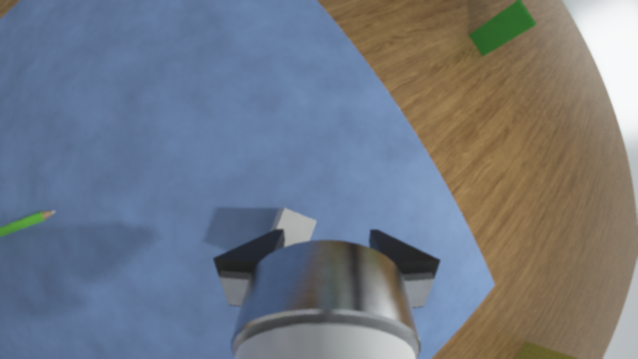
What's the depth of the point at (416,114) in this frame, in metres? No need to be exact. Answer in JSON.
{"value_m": 1.07}
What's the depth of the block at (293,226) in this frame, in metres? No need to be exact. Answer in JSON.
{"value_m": 0.22}
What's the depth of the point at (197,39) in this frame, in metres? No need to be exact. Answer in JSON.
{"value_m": 0.25}
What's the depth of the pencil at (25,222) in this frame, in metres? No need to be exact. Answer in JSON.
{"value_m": 0.17}
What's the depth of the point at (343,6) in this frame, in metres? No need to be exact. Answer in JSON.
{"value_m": 1.04}
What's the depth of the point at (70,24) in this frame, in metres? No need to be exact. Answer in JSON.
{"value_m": 0.20}
